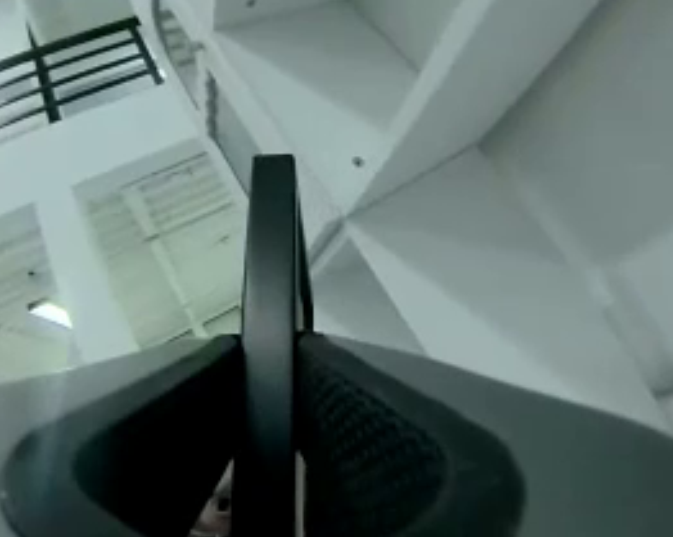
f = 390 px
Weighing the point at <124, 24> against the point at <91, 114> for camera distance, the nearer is the point at <91, 114>.
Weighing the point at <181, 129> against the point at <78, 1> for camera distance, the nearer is the point at <181, 129>.
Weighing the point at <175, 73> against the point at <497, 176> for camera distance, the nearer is the point at <497, 176>.
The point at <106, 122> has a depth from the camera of 6.0 ft.
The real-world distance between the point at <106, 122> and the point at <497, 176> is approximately 6.9 ft.
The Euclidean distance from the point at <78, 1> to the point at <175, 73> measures 12.1 ft.
